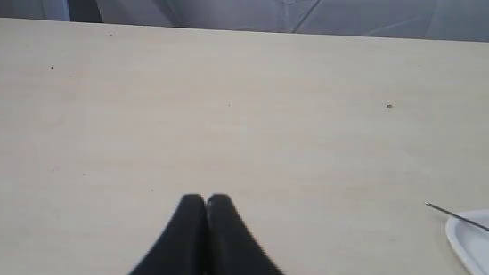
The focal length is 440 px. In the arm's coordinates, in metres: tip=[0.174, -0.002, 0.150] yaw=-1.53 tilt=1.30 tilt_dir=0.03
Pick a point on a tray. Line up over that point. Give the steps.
Tray: at (472, 246)
Spot straight below the gripper: below the image
Offset right in the image ~ 0.210 m
Offset up in the image ~ 0.132 m
Image right, in the arm's axes = (cos(yaw), sin(yaw)) = (cos(-1.53), sin(-1.53)) = (0.041, -0.999)
Image up, in the arm's axes = (-sin(yaw), cos(yaw)) = (0.999, 0.041)
Move = offset right * image right + offset up * image up = 0.210 * (0.041, -0.999) + 0.132 * (0.999, 0.041) = (0.140, -0.204) m
Goal = tip + move = (0.174, -0.002) + (0.140, -0.204) = (0.314, -0.206) m
Distance to move = sqrt(0.140**2 + (-0.204)**2) = 0.247 m
Already lined up (within 0.02 m)? 0.247 >= 0.02, so no
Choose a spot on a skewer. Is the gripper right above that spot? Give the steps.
Skewer: at (455, 215)
Spot straight below the gripper: below the image
Offset right in the image ~ 0.205 m
Offset up in the image ~ 0.155 m
Image right, in the arm's axes = (cos(yaw), sin(yaw)) = (cos(-1.53), sin(-1.53)) = (0.041, -0.999)
Image up, in the arm's axes = (-sin(yaw), cos(yaw)) = (0.999, 0.041)
Move = offset right * image right + offset up * image up = 0.205 * (0.041, -0.999) + 0.155 * (0.999, 0.041) = (0.163, -0.198) m
Goal = tip + move = (0.174, -0.002) + (0.163, -0.198) = (0.337, -0.200) m
Distance to move = sqrt(0.163**2 + (-0.198)**2) = 0.256 m
Lined up (within 0.02 m)? 0.256 >= 0.02, so no
